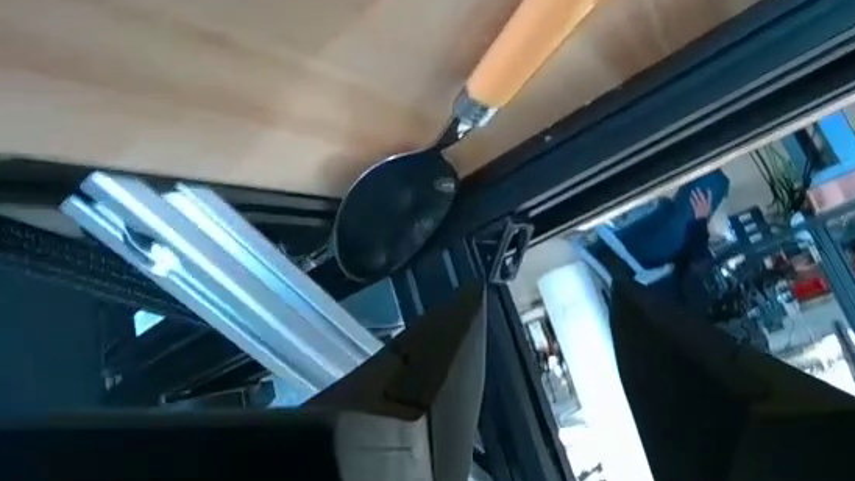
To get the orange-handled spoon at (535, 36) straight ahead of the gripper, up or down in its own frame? Shift up.
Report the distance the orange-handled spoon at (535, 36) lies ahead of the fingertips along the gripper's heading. That'd be 3.0 centimetres.
